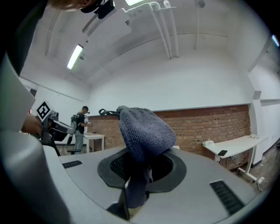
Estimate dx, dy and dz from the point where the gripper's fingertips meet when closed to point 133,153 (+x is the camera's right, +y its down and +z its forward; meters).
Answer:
(-0.004, -0.003, -0.037)

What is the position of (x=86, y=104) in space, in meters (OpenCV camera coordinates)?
(-2.805, -0.338, 2.731)

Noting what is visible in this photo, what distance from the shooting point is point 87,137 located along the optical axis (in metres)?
1.380

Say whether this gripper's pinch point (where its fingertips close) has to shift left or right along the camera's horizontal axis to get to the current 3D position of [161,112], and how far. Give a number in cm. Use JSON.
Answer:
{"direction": "right", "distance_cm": 38.6}

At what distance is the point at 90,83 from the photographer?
2.763 meters

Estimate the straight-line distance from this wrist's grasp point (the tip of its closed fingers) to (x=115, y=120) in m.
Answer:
1.886

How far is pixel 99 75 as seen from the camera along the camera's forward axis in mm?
2370

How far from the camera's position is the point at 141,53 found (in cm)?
157.4

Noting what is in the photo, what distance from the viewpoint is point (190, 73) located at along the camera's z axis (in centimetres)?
105.5

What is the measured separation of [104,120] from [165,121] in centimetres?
189.1

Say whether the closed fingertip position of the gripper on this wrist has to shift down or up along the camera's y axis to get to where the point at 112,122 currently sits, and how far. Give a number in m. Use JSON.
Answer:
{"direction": "down", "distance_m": 0.294}

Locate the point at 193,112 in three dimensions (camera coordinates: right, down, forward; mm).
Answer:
(929, 29, 1046)

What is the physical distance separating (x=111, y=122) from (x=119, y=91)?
0.949m

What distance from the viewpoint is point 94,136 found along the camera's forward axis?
1.581 metres

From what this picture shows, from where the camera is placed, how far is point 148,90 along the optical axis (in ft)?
4.477

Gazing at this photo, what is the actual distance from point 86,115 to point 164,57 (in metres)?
3.676

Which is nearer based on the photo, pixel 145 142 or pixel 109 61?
pixel 145 142

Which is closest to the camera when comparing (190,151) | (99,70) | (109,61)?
(190,151)

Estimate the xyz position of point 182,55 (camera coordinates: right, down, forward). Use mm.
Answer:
(981, -1380, 1201)

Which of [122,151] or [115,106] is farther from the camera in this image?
[115,106]

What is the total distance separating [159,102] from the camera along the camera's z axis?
1.216 metres

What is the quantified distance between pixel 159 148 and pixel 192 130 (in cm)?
128.9

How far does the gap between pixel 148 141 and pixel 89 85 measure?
4.157 metres

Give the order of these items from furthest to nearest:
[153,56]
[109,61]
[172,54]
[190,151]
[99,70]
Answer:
[99,70] → [109,61] → [153,56] → [172,54] → [190,151]

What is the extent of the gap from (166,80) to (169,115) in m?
0.714

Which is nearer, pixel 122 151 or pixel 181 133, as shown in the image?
pixel 122 151

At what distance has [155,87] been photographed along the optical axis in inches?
51.88
